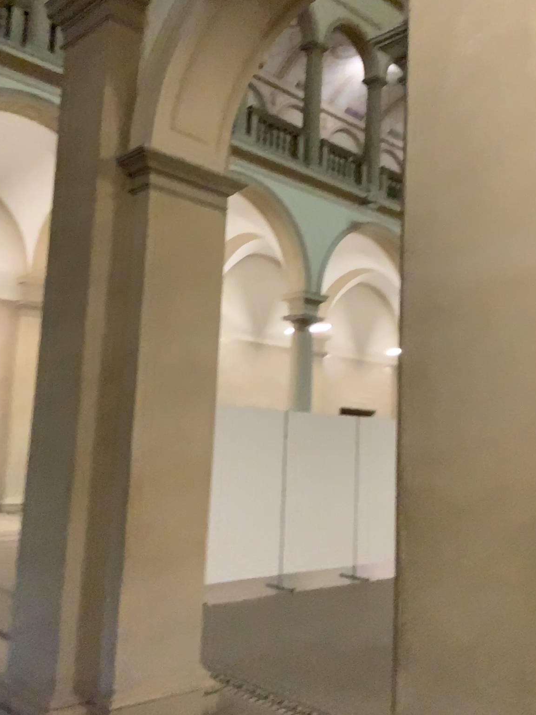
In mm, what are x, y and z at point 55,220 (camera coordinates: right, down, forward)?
(-1252, -809, 4383)

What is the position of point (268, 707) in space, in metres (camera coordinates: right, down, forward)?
(0.00, 2.05, 4.43)

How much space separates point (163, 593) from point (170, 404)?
102 cm

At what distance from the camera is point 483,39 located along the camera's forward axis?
92.7 inches

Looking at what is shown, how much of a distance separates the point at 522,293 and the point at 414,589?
0.95 metres

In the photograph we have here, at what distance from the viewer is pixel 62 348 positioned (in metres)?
4.10

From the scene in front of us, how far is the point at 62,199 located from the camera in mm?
4379

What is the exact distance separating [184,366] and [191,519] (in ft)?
2.81

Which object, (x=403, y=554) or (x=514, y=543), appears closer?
(x=514, y=543)

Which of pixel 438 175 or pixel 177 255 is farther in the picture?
pixel 177 255

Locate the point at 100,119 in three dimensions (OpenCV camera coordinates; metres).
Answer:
(-0.95, -1.36, 4.22)

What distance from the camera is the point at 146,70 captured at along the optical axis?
13.7 feet

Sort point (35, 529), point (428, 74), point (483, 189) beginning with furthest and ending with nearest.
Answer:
point (35, 529), point (428, 74), point (483, 189)

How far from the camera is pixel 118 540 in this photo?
3.96 metres

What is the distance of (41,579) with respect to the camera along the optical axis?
12.9 feet

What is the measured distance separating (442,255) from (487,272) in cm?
18

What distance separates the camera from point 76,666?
3.90 meters

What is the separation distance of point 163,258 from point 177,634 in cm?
208

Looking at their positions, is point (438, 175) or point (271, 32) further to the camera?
point (271, 32)

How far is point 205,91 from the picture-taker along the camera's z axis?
4.30m

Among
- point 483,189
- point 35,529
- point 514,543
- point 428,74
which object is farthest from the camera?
point 35,529

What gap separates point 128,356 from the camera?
4116 millimetres

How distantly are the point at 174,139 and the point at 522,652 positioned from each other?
3.24m
